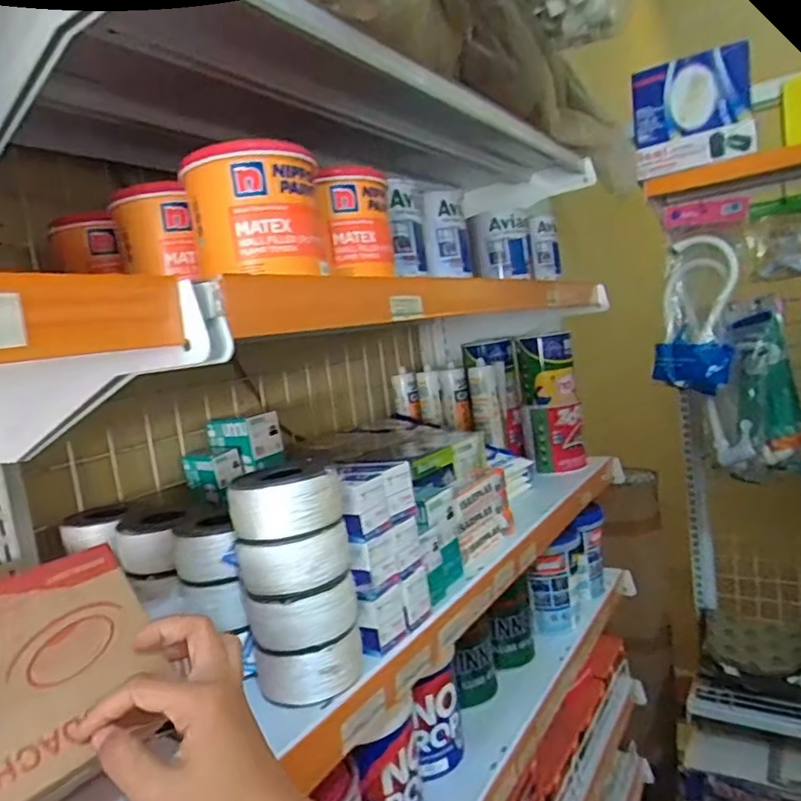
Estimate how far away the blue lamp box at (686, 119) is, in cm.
152.7
